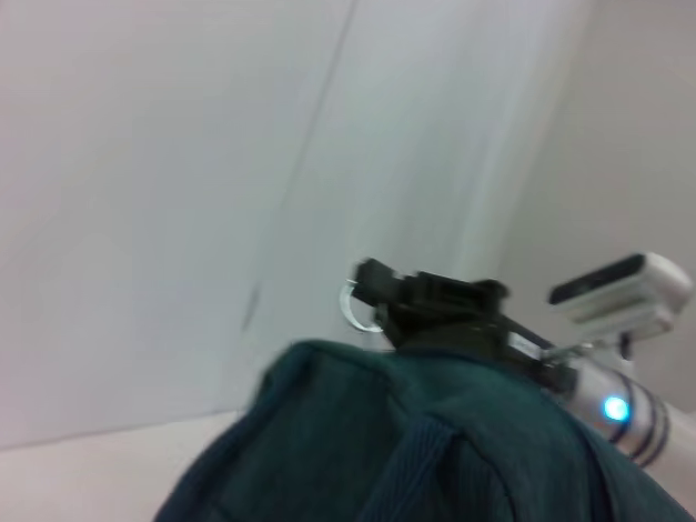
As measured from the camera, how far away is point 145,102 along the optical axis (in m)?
0.479

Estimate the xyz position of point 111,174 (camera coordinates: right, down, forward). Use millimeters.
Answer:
(-166, -60, 474)

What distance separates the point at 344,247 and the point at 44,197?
43.7cm

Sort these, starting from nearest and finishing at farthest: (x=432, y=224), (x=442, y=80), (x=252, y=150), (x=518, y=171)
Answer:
(x=252, y=150), (x=442, y=80), (x=432, y=224), (x=518, y=171)

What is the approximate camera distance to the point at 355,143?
76.1 cm

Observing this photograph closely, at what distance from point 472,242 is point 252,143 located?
2.432 feet

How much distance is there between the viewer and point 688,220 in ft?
4.477

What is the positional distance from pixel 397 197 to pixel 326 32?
0.314m

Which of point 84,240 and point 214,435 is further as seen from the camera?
point 214,435

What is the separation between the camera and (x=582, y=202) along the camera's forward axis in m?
1.420

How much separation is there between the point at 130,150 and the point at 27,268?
0.352ft

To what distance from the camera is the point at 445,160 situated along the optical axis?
1.012 metres

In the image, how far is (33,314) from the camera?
45.8 centimetres

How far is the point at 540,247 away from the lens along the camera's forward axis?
4.753 ft

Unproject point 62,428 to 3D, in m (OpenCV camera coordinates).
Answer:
(-0.218, 0.128, 0.518)

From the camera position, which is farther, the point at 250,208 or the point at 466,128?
the point at 466,128

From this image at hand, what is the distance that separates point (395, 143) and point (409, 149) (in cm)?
4.7

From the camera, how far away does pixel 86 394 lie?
1.729 ft

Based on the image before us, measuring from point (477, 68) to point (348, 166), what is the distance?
0.339 metres

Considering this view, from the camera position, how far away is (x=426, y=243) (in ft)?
3.491

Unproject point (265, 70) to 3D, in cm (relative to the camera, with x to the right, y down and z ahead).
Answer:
(-7.0, -16.3, 58.0)

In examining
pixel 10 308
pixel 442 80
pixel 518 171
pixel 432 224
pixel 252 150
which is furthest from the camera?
pixel 518 171
